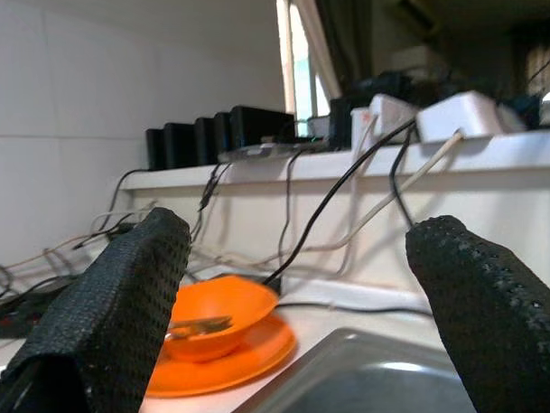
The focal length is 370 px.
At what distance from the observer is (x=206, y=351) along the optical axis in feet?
1.309

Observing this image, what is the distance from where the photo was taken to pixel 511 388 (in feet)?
0.209

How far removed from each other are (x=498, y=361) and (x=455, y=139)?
355 millimetres

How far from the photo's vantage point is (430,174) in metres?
0.452

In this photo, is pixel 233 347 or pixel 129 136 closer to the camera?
pixel 233 347

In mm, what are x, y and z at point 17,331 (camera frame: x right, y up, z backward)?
(-384, -186, -547)

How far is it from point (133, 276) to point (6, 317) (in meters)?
0.652

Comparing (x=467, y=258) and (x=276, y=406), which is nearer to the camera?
(x=467, y=258)

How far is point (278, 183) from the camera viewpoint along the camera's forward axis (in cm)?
61.4

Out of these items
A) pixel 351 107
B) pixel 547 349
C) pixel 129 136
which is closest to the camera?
pixel 547 349

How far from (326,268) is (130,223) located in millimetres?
459

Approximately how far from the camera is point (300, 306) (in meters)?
0.554

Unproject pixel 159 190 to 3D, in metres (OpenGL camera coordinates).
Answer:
(-0.269, 0.037, -0.844)

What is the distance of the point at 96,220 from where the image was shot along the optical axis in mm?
853

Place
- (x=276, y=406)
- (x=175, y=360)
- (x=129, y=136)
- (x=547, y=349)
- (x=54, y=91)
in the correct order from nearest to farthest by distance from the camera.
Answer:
(x=547, y=349)
(x=276, y=406)
(x=175, y=360)
(x=54, y=91)
(x=129, y=136)

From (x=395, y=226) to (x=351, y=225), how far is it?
0.064 meters

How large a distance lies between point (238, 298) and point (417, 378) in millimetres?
241

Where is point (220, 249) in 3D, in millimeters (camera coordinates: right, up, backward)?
(-109, -87, -731)

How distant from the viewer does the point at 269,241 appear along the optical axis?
25.18 inches

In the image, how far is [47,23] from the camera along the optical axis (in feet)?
2.565

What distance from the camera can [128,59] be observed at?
0.908 metres

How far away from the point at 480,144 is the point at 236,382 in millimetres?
357

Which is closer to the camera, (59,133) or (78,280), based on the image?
(78,280)
